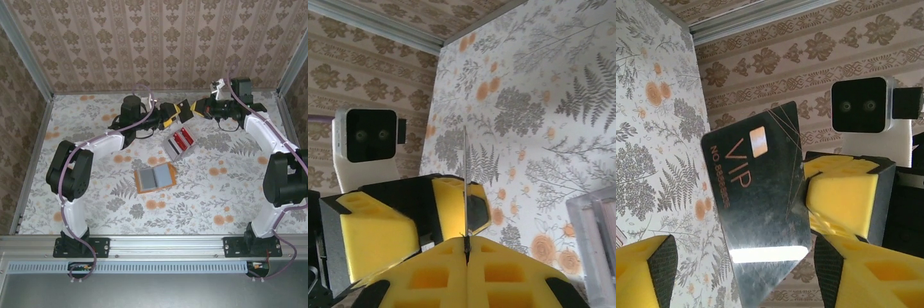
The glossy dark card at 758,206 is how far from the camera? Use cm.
10.3
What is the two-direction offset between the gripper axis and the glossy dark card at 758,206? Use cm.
0.5 to the right / 0.7 up
